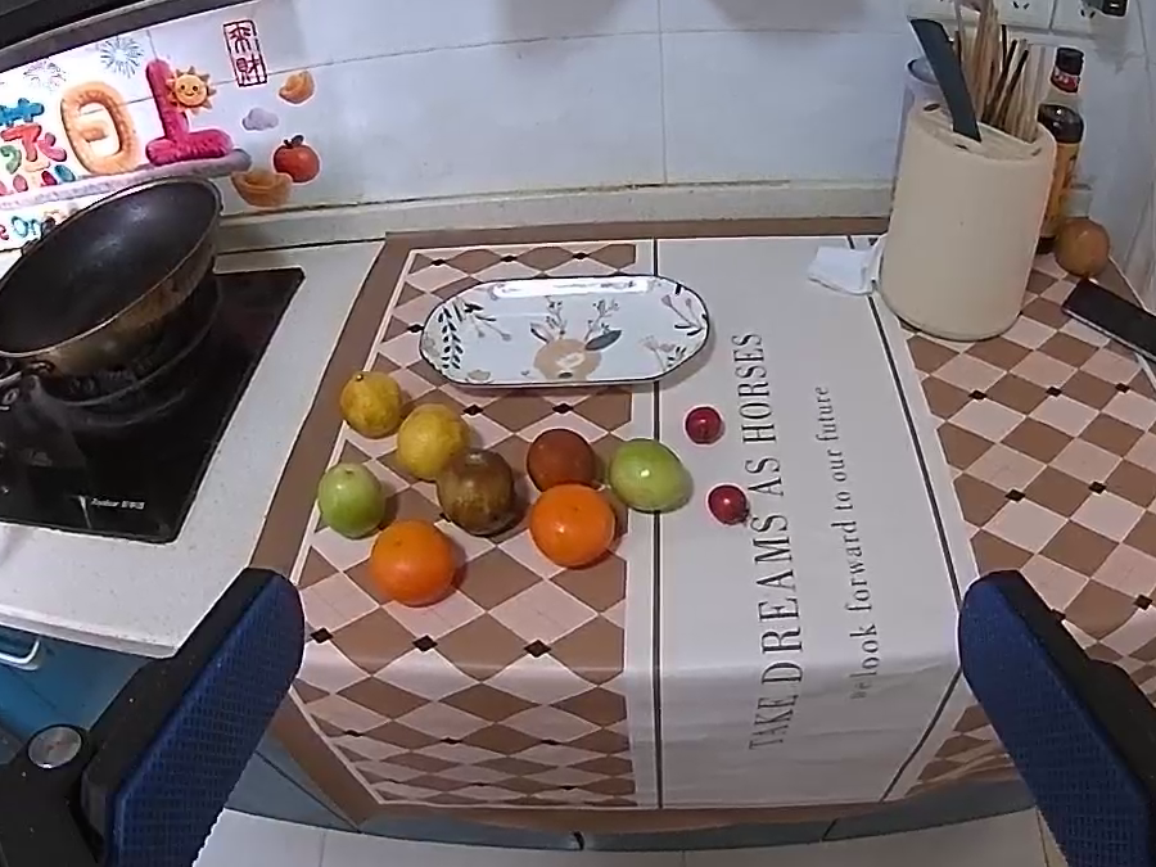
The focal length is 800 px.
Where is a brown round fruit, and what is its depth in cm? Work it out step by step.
Location: (474, 487)
Endpoints: (476, 450), (476, 534)
Size in the image = 534 - 450 = 84 px
Real size ≈ 6.5 cm
Distance from the camera = focal length × real size / size in the image = 800 × 6.5 / 84 = 61.9 cm
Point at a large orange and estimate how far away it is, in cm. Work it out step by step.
Location: (573, 522)
Endpoints: (528, 525), (617, 525)
Size in the image = 617 - 528 = 89 px
Real size ≈ 6.5 cm
Distance from the camera = focal length × real size / size in the image = 800 × 6.5 / 89 = 58.4 cm
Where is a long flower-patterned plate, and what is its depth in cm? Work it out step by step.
Location: (538, 330)
Endpoints: (421, 336), (709, 329)
Size in the image = √((709 - 421)² + (336 - 329)²) = 288 px
Real size ≈ 28.1 cm
Distance from the camera = focal length × real size / size in the image = 800 × 28.1 / 288 = 78.1 cm
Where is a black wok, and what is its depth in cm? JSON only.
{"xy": [81, 302], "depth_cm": 76.3}
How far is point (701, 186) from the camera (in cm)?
91.2
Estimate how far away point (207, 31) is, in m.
0.767
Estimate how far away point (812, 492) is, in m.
0.624
